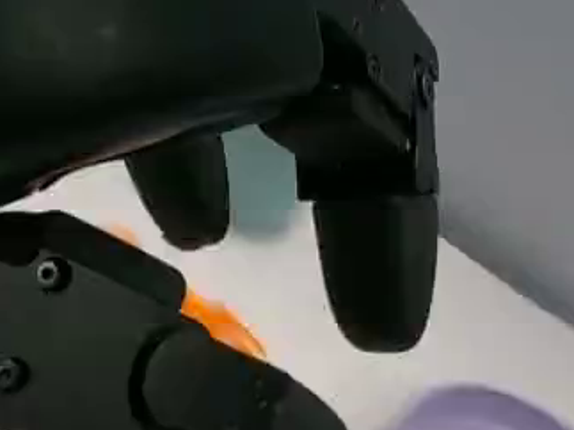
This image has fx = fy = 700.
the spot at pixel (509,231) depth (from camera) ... 528 millimeters
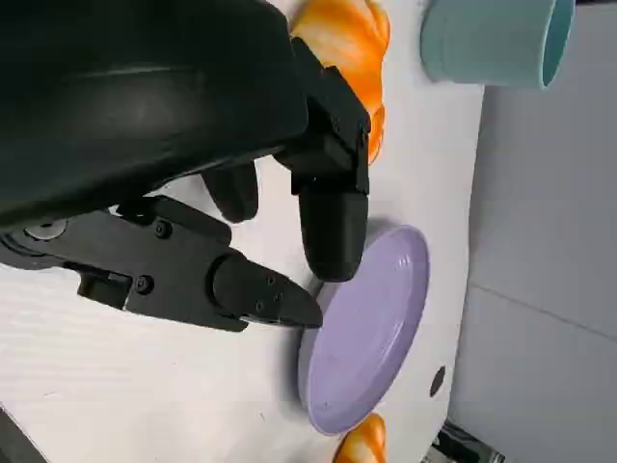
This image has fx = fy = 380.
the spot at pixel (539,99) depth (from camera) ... 426 millimeters
